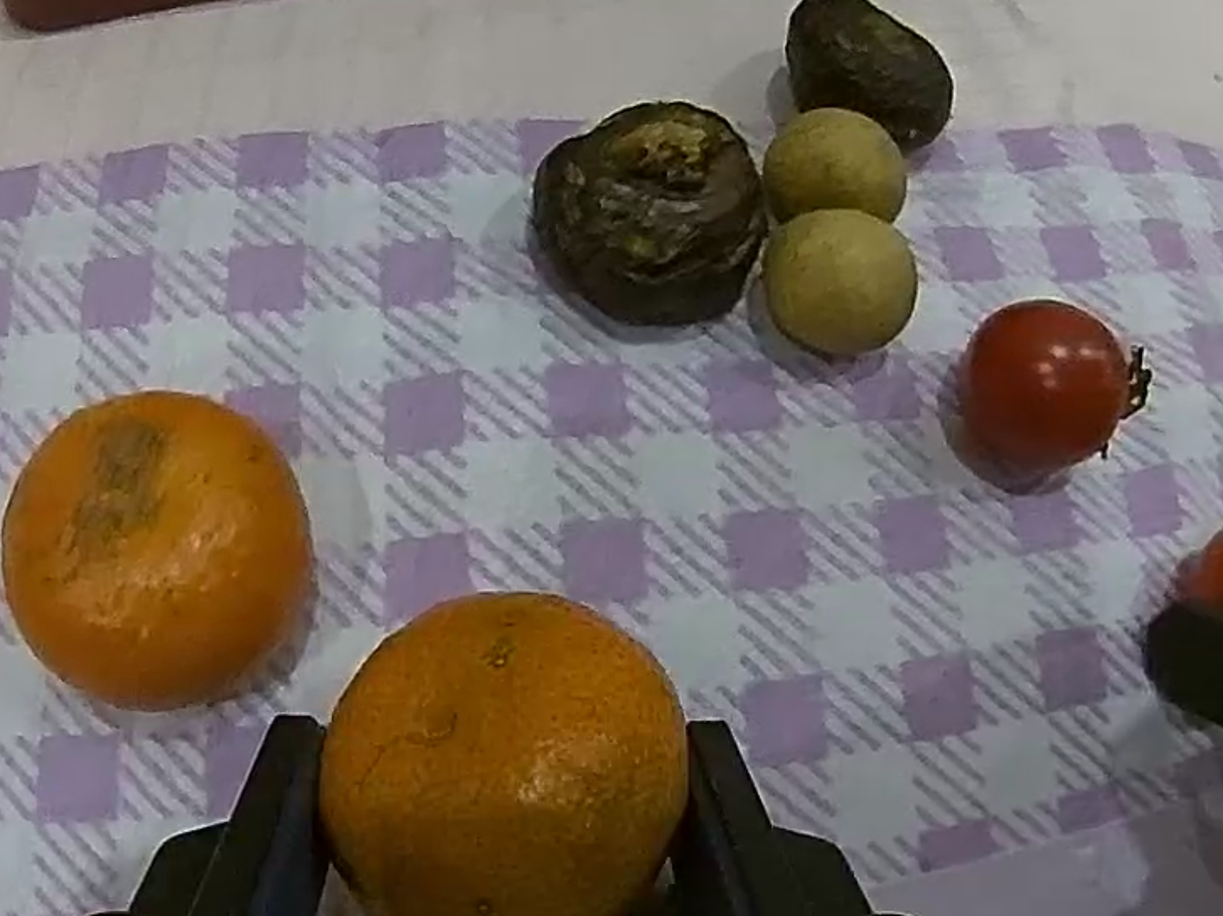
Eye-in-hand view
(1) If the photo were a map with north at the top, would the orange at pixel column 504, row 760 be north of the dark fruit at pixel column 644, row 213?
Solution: No
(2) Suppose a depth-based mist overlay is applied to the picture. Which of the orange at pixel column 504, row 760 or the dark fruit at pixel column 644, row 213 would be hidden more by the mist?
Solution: The dark fruit
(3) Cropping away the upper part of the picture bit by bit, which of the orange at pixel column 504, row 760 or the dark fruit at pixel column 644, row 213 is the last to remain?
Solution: The orange
